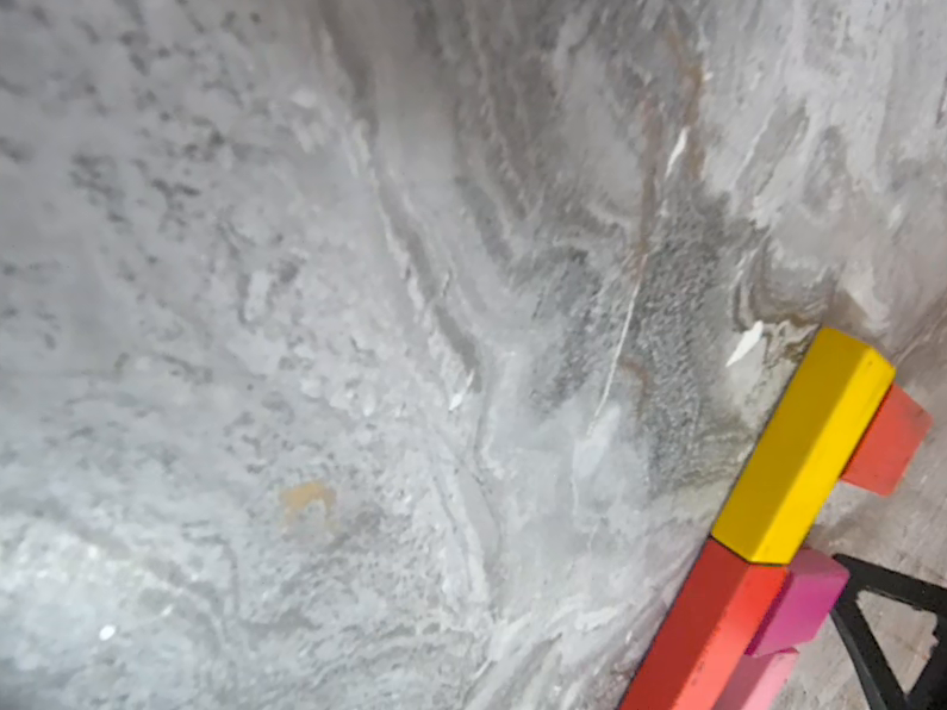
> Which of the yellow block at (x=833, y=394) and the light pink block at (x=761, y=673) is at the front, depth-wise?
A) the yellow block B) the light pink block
A
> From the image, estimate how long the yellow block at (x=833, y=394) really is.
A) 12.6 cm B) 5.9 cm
B
